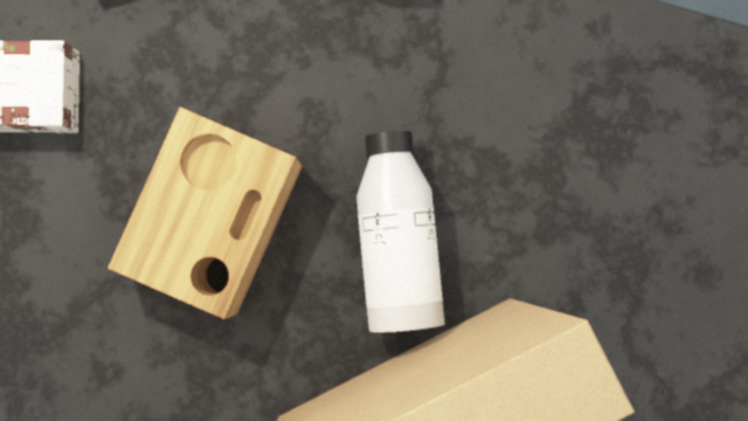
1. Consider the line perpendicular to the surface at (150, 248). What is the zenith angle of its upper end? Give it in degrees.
0
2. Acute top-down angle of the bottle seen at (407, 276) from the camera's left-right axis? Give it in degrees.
85
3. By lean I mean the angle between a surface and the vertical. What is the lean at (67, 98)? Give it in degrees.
1
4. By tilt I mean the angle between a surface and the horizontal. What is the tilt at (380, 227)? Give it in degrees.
28
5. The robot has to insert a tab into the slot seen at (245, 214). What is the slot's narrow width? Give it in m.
0.01
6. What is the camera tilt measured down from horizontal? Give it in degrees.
87
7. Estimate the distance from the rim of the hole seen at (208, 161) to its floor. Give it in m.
0.01
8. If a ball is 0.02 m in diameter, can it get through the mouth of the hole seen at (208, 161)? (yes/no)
Yes
